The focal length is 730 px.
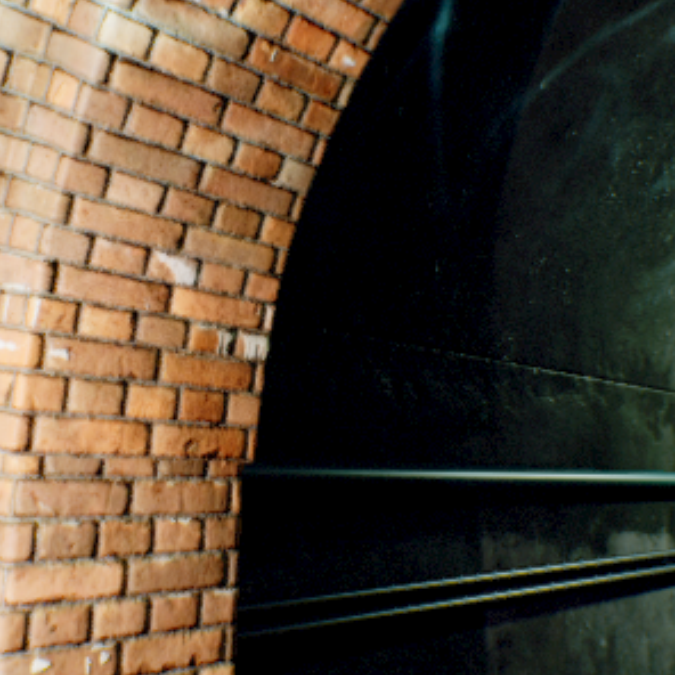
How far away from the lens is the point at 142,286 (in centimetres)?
176

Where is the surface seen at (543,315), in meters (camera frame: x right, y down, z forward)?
(1.11, -0.14, 4.27)

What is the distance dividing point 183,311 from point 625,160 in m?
2.99

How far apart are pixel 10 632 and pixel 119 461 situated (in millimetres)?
441

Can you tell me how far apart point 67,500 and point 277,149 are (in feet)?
3.36

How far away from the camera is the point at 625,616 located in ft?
16.3

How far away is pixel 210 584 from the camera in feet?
6.34

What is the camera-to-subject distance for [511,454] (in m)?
4.19

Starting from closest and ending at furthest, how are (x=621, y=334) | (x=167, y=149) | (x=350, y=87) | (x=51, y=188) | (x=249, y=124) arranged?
(x=51, y=188) → (x=167, y=149) → (x=249, y=124) → (x=350, y=87) → (x=621, y=334)

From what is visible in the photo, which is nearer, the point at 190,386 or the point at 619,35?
the point at 190,386

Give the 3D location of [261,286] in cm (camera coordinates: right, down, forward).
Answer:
(-22, -15, 201)

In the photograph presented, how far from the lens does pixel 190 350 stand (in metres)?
1.88

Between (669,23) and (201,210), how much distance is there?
8.48 feet

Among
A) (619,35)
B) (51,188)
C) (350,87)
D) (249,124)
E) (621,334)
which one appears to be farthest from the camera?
(621,334)

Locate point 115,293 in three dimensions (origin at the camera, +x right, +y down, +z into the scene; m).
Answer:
(-0.55, -0.11, 1.71)

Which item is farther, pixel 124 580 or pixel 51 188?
pixel 124 580

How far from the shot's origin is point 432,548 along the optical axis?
3.67m

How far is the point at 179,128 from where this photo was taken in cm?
169

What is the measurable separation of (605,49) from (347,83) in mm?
1899

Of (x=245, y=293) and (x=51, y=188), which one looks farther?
(x=245, y=293)

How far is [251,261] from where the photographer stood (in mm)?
1971

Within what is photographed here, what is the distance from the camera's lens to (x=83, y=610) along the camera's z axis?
1668 mm

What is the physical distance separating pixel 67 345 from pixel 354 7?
1085 millimetres
